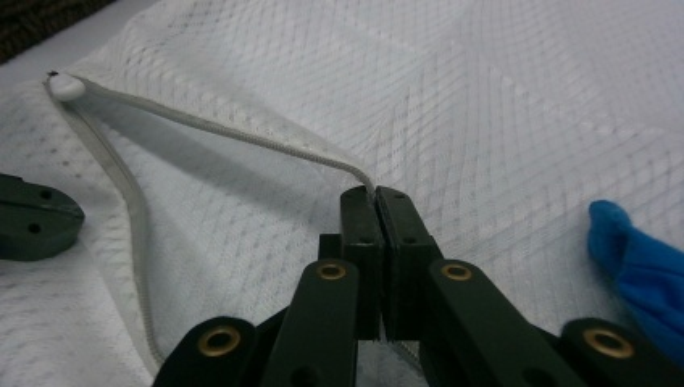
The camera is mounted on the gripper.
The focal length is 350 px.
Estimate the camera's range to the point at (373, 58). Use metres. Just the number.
0.170
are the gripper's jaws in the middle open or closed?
they're closed, or very nearly so.
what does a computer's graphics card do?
it handles the work of drawing images and video for the screen.
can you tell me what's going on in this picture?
a dark gripper is at the edge of some white mesh fabric with a grey zipper-like strip, with a bit of something blue on the right and another dark jaw-like piece on the left.
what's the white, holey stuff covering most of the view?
it's a mesh fabric, probably part of a bag.
